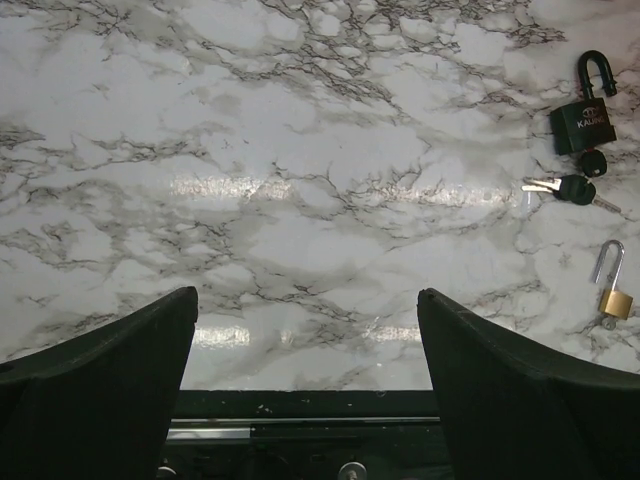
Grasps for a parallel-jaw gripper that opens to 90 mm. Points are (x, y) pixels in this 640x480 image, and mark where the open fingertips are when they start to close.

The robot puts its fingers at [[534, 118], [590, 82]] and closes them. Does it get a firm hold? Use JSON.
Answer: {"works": false, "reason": "slips"}

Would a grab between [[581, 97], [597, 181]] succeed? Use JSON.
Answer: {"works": true}

